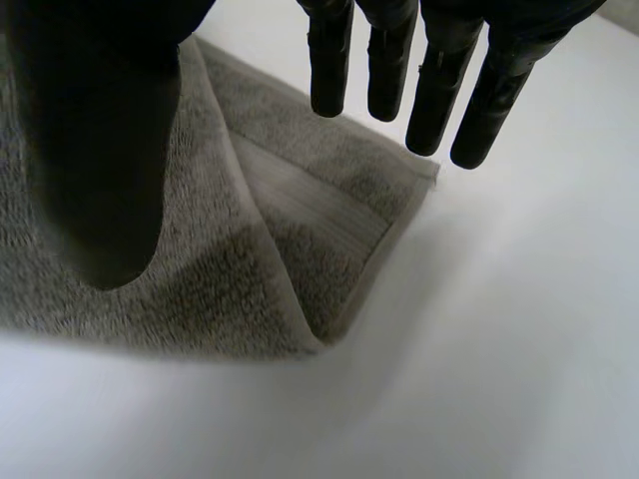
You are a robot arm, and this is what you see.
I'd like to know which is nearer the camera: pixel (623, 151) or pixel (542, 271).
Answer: pixel (542, 271)
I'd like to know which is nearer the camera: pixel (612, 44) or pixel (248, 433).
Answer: pixel (248, 433)
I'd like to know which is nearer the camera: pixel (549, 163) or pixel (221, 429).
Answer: pixel (221, 429)
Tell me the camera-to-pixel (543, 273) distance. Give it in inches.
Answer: 8.8 inches
